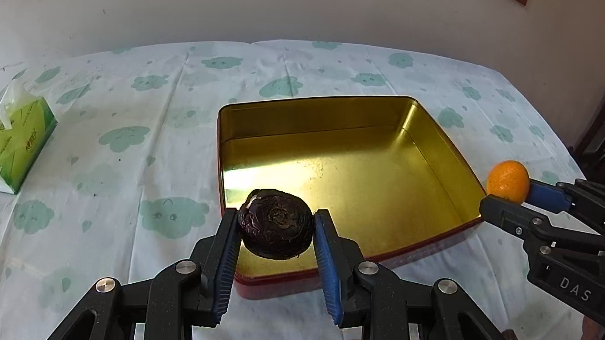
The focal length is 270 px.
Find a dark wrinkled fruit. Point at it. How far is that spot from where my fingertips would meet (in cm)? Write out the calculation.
Where the fingertips would meet: pixel (275, 216), depth ~ 13.1 cm
Dark wrinkled fruit: pixel (275, 220), depth ~ 10.7 cm
Forward = object depth - fingertip depth = 10.7 - 13.1 = -2.4 cm
Right of the fingertips ~ 0.0 cm
Down from the fingertips ~ -0.5 cm
Total distance = sqrt(forward**2 + right**2 + down**2) = sqrt((-2.4)**2 + 0.0**2 + (-0.5)**2) = 2.5 cm
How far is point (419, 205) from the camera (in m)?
0.248
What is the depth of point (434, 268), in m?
0.197
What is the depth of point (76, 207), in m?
0.219
